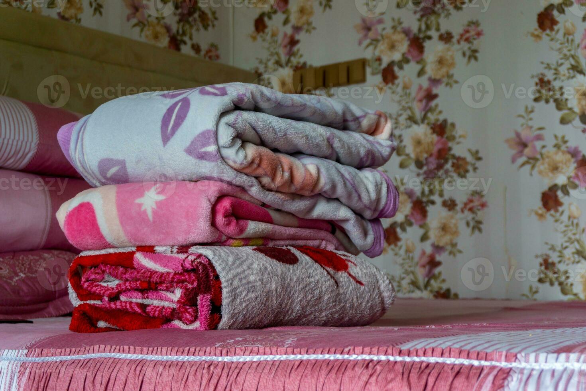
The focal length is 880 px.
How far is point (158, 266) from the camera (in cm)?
120.1
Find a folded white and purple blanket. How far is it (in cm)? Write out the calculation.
Location: (248, 149)
Endpoints: (63, 128), (391, 182)
Size in the image = √((391 - 63)² + (182 - 128)²) = 332 px
Real size ≈ 48.5 cm
Depth = focal length × real size / size in the image = 880 × 48.5 / 332 = 128.6 cm
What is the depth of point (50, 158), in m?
1.815
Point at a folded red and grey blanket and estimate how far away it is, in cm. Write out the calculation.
Location: (224, 288)
Endpoints: (71, 288), (392, 288)
Size in the image = 392 - 71 = 321 px
Real size ≈ 44.5 cm
Depth = focal length × real size / size in the image = 880 × 44.5 / 321 = 122.0 cm
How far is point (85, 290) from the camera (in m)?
1.280
